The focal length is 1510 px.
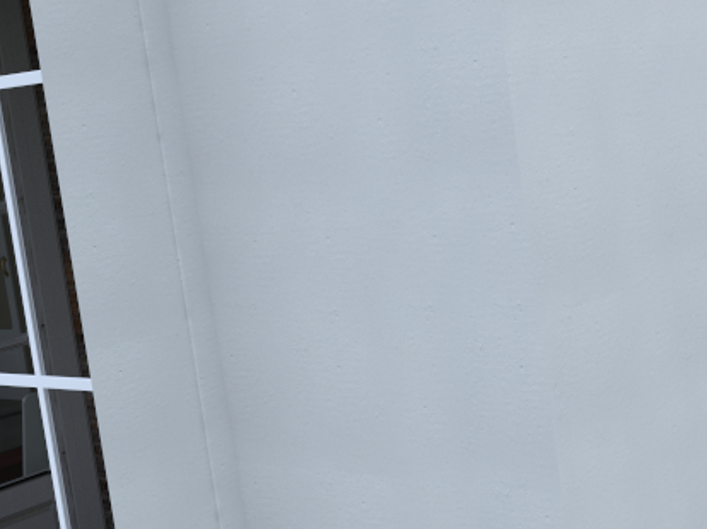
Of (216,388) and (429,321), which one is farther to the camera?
(216,388)

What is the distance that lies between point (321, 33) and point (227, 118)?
27 cm

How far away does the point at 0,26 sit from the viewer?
494 cm

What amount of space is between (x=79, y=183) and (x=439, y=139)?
23.8 inches

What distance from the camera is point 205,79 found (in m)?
2.53

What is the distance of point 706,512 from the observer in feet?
8.07

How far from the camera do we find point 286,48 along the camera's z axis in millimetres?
2388

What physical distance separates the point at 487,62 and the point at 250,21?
484mm

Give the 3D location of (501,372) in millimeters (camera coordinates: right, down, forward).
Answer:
(216, 159, 2209)

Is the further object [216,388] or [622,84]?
[216,388]

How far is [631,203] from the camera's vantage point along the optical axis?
7.59 feet

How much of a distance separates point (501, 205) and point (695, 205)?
463 mm

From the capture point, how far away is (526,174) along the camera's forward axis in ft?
6.97

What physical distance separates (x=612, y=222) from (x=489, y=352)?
11.0 inches

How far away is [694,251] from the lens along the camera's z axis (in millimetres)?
2443

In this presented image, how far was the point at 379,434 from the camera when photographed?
7.90 ft

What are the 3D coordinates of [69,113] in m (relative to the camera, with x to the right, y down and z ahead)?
(-0.44, -0.24, 2.43)

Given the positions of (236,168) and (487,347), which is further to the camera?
(236,168)

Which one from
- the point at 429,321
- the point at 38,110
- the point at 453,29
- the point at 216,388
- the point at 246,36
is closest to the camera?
the point at 453,29

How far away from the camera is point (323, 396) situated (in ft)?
8.14

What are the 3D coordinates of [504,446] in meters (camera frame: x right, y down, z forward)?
(0.22, 0.27, 2.23)

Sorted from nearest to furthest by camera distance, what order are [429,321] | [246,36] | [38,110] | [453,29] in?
[453,29] < [429,321] < [246,36] < [38,110]

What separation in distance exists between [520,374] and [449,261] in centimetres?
20
